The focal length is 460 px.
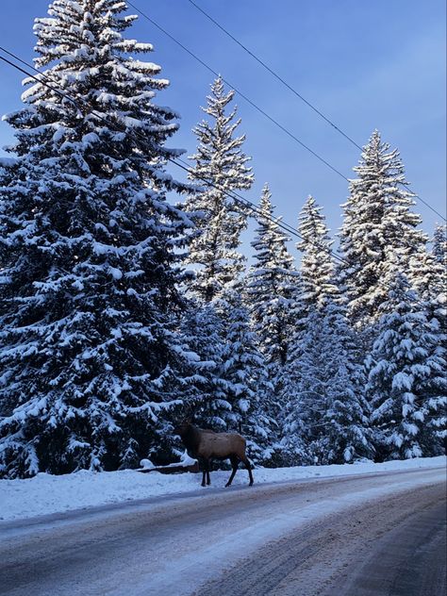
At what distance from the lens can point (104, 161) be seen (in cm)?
1440

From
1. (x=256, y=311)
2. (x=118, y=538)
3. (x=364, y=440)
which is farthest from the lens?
(x=256, y=311)

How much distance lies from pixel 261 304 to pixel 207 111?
50.3ft

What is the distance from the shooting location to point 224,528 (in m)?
5.59

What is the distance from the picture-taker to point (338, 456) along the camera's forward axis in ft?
73.9

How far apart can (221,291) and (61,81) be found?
45.7ft

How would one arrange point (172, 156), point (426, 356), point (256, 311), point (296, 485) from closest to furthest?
point (296, 485)
point (172, 156)
point (426, 356)
point (256, 311)

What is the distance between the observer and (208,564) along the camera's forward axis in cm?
411

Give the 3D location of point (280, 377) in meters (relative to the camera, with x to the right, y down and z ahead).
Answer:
(3.35, 4.68, 26.92)

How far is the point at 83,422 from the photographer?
11.6 metres

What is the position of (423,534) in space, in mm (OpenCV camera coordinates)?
(2645, 3118, 6055)

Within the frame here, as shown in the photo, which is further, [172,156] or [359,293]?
[359,293]

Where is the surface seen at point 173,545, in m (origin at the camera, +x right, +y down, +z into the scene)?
(-0.51, 2.54, 4.71)

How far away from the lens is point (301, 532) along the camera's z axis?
5.64m

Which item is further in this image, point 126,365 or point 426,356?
point 426,356

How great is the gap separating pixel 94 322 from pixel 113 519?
22.2 ft

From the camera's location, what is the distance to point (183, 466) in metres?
11.3

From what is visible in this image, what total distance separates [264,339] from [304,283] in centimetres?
514

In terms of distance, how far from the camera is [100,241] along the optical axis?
1321 cm

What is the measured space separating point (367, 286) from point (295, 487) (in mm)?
28078

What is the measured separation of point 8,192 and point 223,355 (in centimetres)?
957

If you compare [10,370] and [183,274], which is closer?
[10,370]

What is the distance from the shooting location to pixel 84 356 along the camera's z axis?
11.1m
